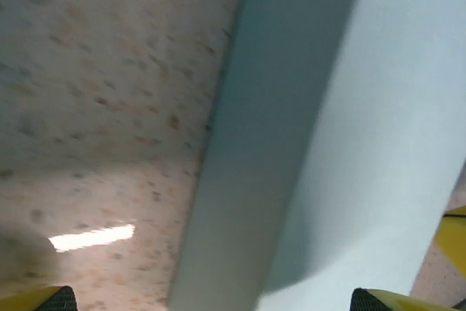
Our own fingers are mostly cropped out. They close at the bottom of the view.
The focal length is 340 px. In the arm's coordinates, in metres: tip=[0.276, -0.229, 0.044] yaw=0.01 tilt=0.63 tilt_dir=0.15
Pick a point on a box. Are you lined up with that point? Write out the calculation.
Box: pixel (339, 146)
Spot straight below the gripper: (158, 250)
Gap right in the picture ~ 0.034 m
Gap up in the picture ~ 0.042 m
Picture right, in the arm's axes = (cos(yaw), sin(yaw)) = (cos(0.01), sin(0.01)) = (1.000, 0.010)
Picture up, in the arm's axes = (-sin(yaw), cos(yaw)) = (-0.010, 1.000)
Move = gap right * picture right + gap up * picture up = 0.034 * (1.000, 0.010) + 0.042 * (-0.010, 1.000) = (0.034, 0.042) m
Goal = tip + move = (0.276, -0.229) + (0.034, 0.042) = (0.310, -0.187) m
Distance to move = sqrt(0.034**2 + 0.042**2) = 0.054 m
Lined up (within 0.02 m)? 0.054 >= 0.02, so no
